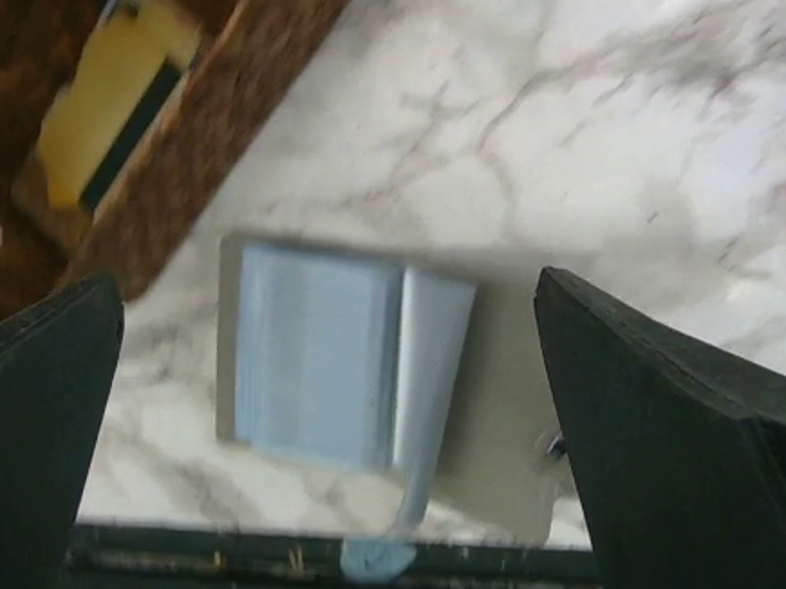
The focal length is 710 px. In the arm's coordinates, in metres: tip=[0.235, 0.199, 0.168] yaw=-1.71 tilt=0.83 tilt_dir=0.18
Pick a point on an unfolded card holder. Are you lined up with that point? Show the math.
Unfolded card holder: at (313, 356)
Where the gripper would land if lowered straight down: (460, 208)
Gap right in the image ≈ -0.061 m
Gap up in the image ≈ -0.064 m
Image right, in the arm's axes = (cos(yaw), sin(yaw)) = (cos(-1.71), sin(-1.71)) = (-0.139, -0.990)
Image up, in the arm's axes = (-sin(yaw), cos(yaw)) = (0.990, -0.139)
Move = gap right * image right + gap up * image up = -0.061 * (-0.139, -0.990) + (-0.064) * (0.990, -0.139) = (-0.055, 0.069) m
Target = tip + move = (0.235, 0.199) + (-0.055, 0.069) = (0.180, 0.268) m
Length of the move = sqrt((-0.055)^2 + 0.069^2) = 0.088 m
Lined up (within 0.02 m)? 0.088 >= 0.02, so no
